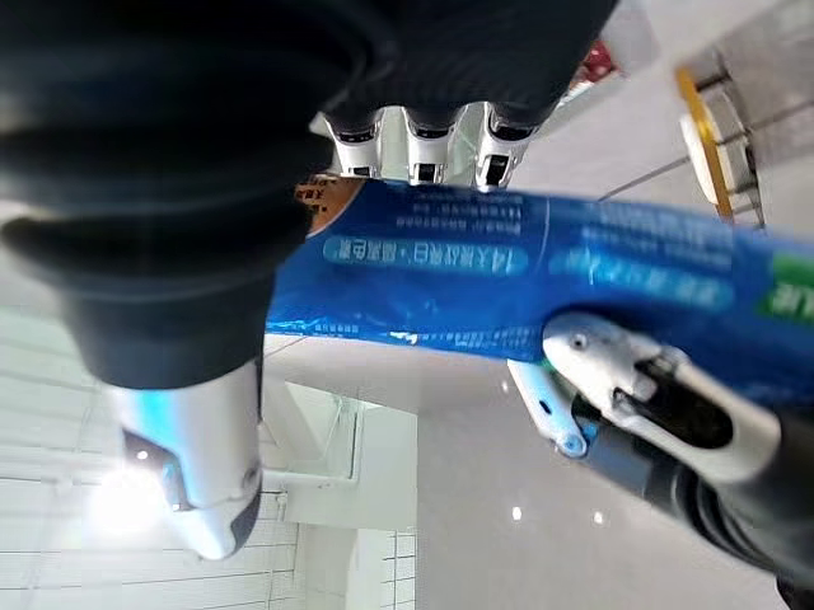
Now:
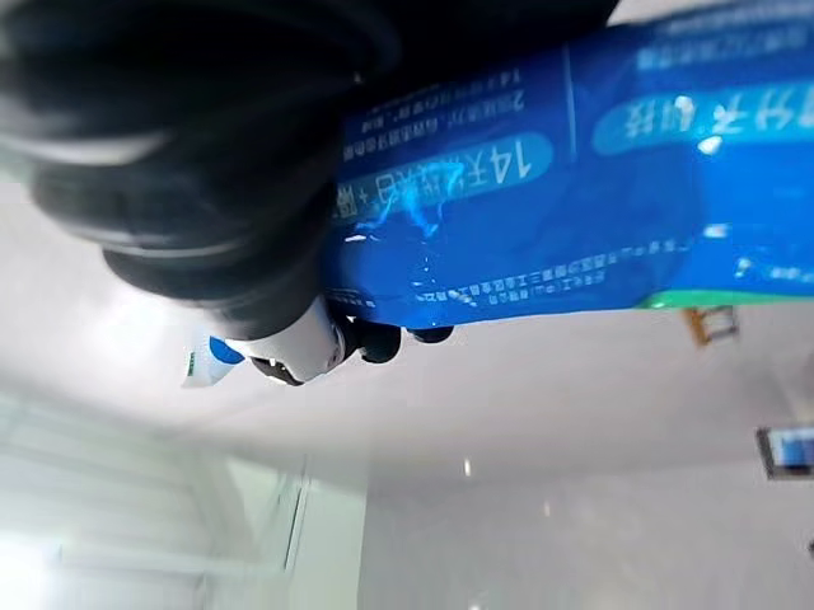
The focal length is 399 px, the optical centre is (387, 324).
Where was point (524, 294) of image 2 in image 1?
moved
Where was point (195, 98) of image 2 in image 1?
on the gripper
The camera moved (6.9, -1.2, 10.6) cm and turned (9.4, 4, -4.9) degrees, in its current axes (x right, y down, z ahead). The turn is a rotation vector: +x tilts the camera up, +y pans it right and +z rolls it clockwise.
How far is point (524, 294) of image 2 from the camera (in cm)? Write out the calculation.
In image 1: it moved, so can't triangulate
Depth ≈ 9.9 cm
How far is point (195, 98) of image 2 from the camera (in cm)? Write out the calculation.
In image 1: it moves with the camera, so can't triangulate
Depth ≈ 5.0 cm
